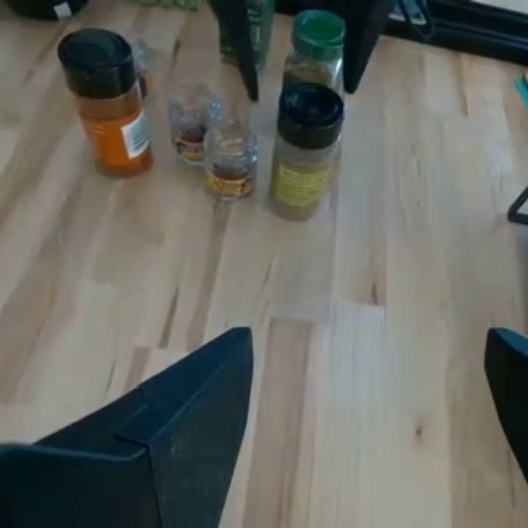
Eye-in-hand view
1. Starting your eye at the green-lidded jar at (317, 37) in the image and moving it to the orange jar at (106, 100), does your gaze move right or left?
left
2. Listing them right to left as the camera sees them, which should I name first, the orange jar at (106, 100) or the green-lidded jar at (317, 37)?
the green-lidded jar
